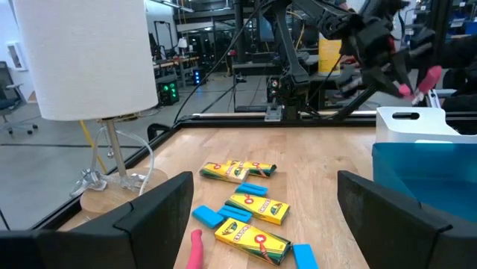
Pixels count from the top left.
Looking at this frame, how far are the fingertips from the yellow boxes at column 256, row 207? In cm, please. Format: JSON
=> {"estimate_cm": 28.1}
